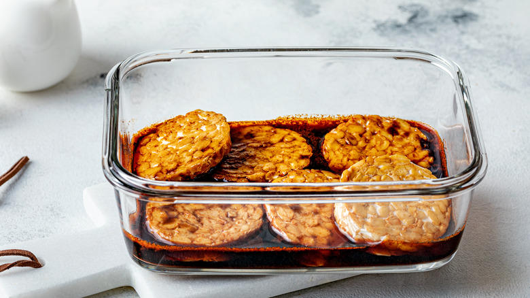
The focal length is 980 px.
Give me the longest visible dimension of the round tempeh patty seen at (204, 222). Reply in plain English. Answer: Probably 5.9cm.
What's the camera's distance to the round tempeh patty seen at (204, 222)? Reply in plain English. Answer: Maybe 50.8cm.
